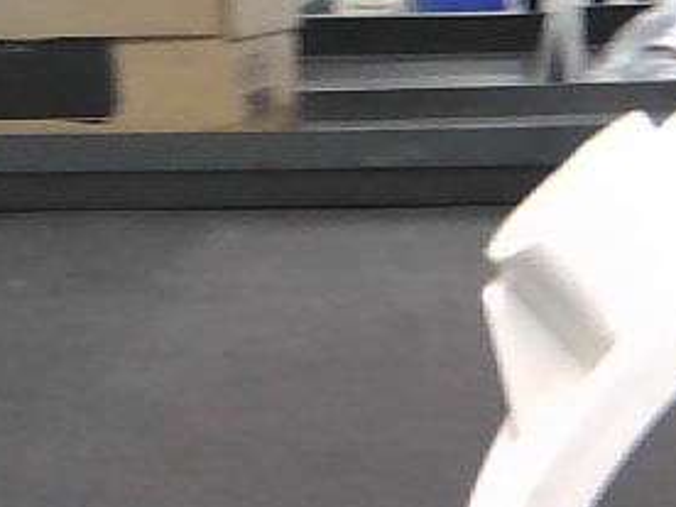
Work out how far point x=456, y=437 is from the camera's viewpoint. Answer: Roughly 78.7 cm from the viewpoint.
What depth does the camera see point x=297, y=471 at? Answer: It's roughly 76.9 cm from the lens.
How far is point x=206, y=246 from where the picture was taken? Answer: Close to 116.1 cm.
Compare the depth of point x=601, y=410 and point x=148, y=238; which is closer to the camera? Answer: Point x=601, y=410 is closest.
How much distance separates the camera from point x=52, y=172? Answer: It's roughly 126.6 cm from the lens.
the depth at point x=28, y=246? Answer: 120.6 cm from the camera.
Work out how far point x=148, y=238 is from point x=206, y=246. Answer: Around 6.6 cm.
